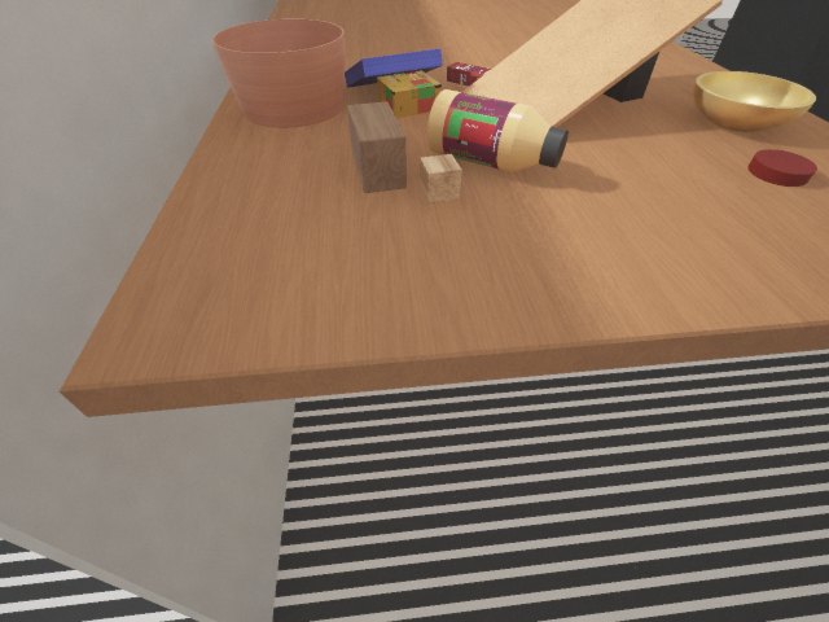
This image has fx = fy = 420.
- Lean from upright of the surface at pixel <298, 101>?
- about 10 deg
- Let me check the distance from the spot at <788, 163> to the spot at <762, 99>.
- about 5.7 inches
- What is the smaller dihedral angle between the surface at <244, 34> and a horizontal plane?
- about 85 deg
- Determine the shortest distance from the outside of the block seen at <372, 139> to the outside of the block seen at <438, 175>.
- about 0.4 inches
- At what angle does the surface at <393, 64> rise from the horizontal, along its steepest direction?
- about 67 deg
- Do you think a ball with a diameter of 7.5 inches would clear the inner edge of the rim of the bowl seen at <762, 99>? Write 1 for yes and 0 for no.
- 0
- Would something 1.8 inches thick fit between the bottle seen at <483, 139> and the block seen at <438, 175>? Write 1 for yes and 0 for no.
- 0
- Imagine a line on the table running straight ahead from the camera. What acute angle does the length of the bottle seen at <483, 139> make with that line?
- about 60 deg
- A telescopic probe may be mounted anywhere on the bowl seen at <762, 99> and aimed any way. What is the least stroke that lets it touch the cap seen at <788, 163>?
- about 1.5 inches
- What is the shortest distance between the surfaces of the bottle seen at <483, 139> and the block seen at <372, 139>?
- about 1.1 inches
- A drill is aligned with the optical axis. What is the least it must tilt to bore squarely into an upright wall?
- about 46 deg
